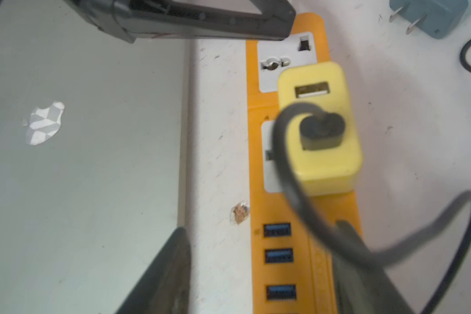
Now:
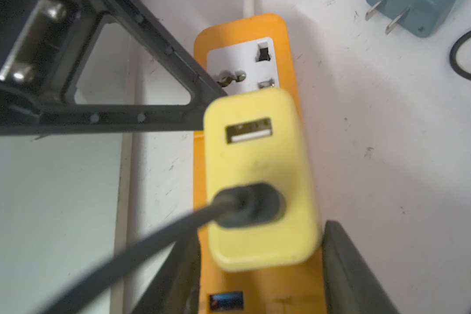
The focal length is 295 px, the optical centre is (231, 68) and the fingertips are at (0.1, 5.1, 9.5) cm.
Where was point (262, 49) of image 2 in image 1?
[303, 41]
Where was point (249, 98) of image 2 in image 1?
[311, 67]
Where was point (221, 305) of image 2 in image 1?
[273, 232]
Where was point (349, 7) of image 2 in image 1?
[375, 11]
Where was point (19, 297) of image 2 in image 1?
[100, 229]
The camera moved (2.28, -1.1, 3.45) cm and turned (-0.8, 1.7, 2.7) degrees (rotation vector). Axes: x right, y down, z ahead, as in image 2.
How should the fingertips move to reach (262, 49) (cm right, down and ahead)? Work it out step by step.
Match in image 1: (303, 41)
Lens distortion: small
Corrected for the turn = (303, 41) rotated by (0.8, -1.7, -2.7) degrees = (292, 34)
Disparity in x = 292 - 262 = 30 px
Pixels from centre = 292 - 231 = 61 px
Depth = (focal length * move right - pixels from centre * move ahead) / disparity = (295 * 2.28 - 61 * 3.45) / 30 = (672.6 - 210.45) / 30 = 462.15 / 30 = 15.4 cm
Right of the camera = (x - centre x) * depth / focal length = (262 - 231) * 15.4 / 295 = 1.6 cm
Down from the camera = (y - centre y) * depth / focal length = (49 - 68) * 15.4 / 295 = -1.0 cm
From the fingertips = (right, down, depth) - fingertips = (1.6, -1.0, 15.4) - (0.1, 5.1, 9.5) = (1.5, -6.1, 5.9) cm
Between the fingers? no
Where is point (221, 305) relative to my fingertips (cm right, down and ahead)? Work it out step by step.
Match in image 1: (273, 232)
Lens distortion: small
Corrected for the turn = (273, 232) rotated by (0.8, -1.7, -2.7) degrees = (271, 224)
Disparity in y = 224 - 305 = -81 px
Pixels from centre = 224 - 68 = 156 px
Depth = (focal length * move down - pixels from centre * move ahead) / disparity = (295 * (-1.1) - 156 * 3.45) / (-81) = (-324.5 - 538.2) / (-81) = -862.7 / (-81) = 10.7 cm
Right of the camera ~ -0.4 cm
Down from the camera ~ 8.1 cm
From the fingertips = (right, down, depth) - fingertips = (-0.4, 8.1, 10.7) - (0.1, 5.1, 9.5) = (-0.5, 3.0, 1.2) cm
Between the fingers? no
